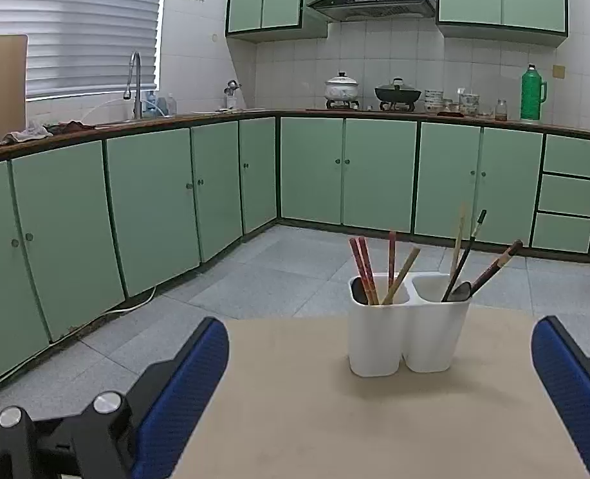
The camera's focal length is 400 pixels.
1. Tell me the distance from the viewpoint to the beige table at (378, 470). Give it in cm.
The camera is 34.9cm from the beige table at (378, 470).
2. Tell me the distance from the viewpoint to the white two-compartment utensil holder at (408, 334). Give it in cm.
The camera is 47.1cm from the white two-compartment utensil holder at (408, 334).
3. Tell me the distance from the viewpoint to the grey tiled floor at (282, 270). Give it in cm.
The camera is 208.0cm from the grey tiled floor at (282, 270).
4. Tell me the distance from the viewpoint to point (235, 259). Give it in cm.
The camera is 223.2cm from point (235, 259).
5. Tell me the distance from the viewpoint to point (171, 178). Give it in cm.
The camera is 177.3cm from point (171, 178).
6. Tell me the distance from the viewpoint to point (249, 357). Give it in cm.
The camera is 54.9cm from point (249, 357).
